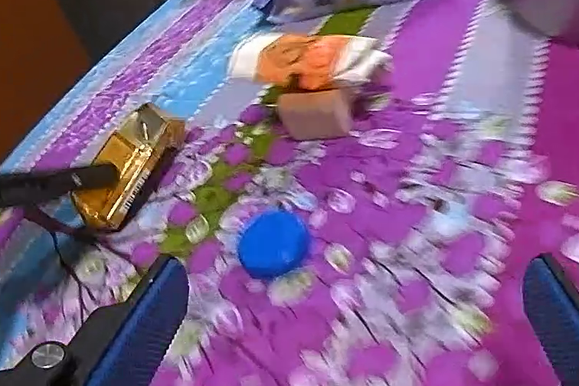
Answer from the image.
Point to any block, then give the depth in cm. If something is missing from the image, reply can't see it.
(x=316, y=112), 28.7 cm

